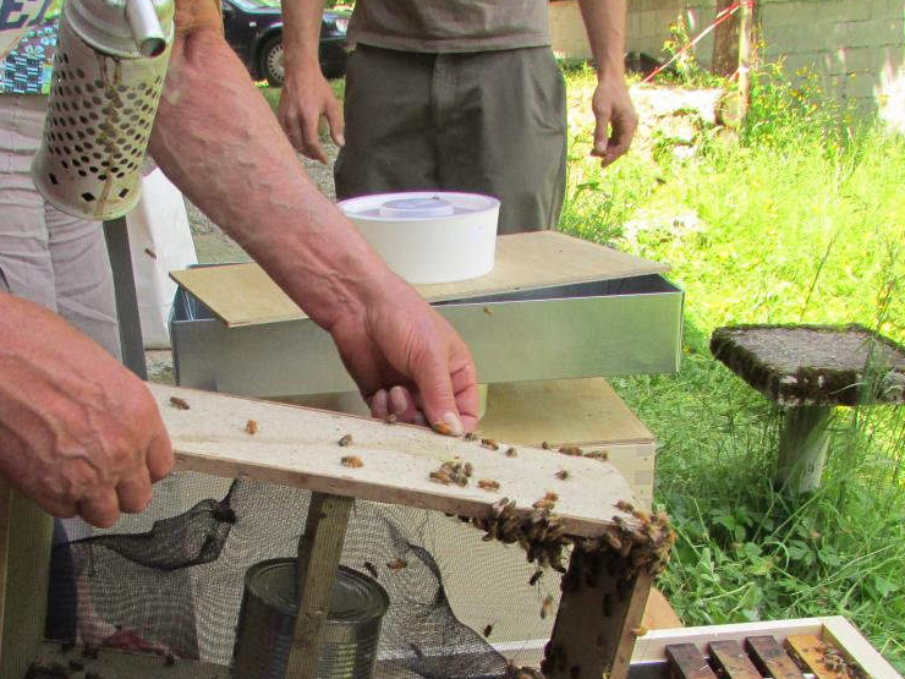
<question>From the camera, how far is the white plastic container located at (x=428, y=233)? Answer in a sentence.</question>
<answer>The camera's distance to the white plastic container located at (x=428, y=233) comes out to 1.60m.</answer>
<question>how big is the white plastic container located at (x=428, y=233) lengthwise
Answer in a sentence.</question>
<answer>Along its longest axis, the white plastic container located at (x=428, y=233) measures 0.16m.</answer>
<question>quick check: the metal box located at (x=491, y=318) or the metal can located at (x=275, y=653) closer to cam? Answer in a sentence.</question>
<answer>Between the metal box located at (x=491, y=318) and the metal can located at (x=275, y=653), the lens is nearest to the metal can.</answer>
